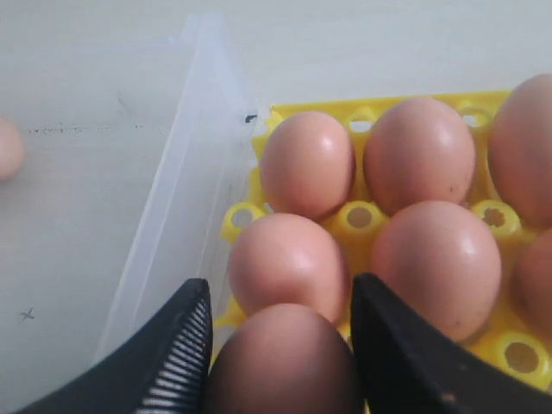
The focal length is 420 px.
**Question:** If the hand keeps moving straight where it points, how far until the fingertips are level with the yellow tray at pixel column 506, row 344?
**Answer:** 0.006 metres

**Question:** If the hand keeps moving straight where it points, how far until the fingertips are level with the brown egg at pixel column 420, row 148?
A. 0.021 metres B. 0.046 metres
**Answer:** B

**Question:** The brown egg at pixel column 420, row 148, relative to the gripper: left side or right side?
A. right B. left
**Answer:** A

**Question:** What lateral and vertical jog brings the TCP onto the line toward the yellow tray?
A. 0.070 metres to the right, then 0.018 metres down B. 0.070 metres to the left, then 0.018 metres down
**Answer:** A

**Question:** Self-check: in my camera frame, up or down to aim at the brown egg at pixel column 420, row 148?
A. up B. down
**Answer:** A

